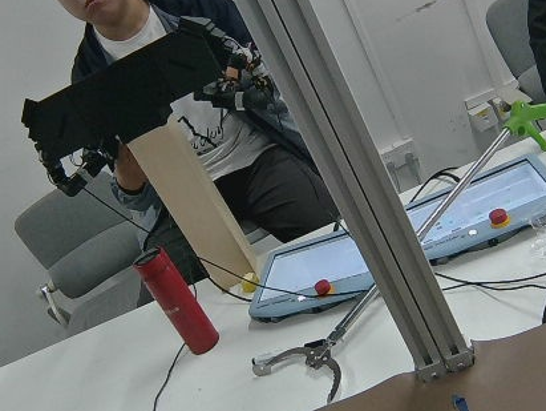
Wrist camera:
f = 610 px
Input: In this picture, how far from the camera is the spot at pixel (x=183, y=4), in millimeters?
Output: About 1698 mm
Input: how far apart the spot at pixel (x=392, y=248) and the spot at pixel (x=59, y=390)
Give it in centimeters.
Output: About 100.9 cm
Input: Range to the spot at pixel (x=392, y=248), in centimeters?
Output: About 63.3 cm
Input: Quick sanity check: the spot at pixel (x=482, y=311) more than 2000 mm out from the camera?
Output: No
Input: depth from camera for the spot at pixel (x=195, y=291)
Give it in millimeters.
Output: About 1453 mm
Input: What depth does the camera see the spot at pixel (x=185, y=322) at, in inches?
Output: About 46.6 in
